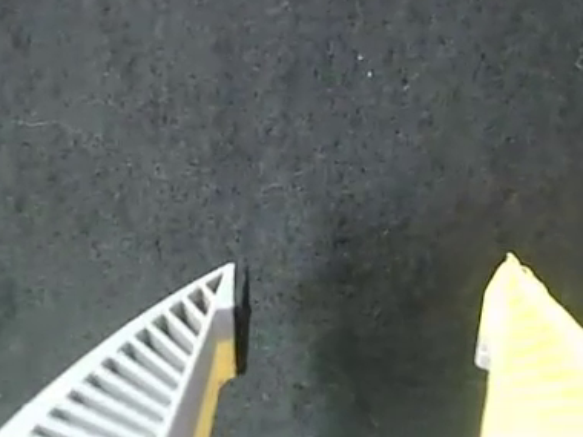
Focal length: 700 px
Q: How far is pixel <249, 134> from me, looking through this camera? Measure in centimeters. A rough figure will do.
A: Approx. 15 centimeters.
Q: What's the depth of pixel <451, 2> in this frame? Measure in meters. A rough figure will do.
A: Approx. 0.14 meters.
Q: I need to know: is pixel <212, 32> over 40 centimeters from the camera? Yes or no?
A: No.
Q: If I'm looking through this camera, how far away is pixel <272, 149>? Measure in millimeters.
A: Approx. 147 millimeters.
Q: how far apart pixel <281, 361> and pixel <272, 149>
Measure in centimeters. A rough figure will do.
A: Approx. 4 centimeters.
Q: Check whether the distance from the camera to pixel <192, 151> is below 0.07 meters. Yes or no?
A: No.
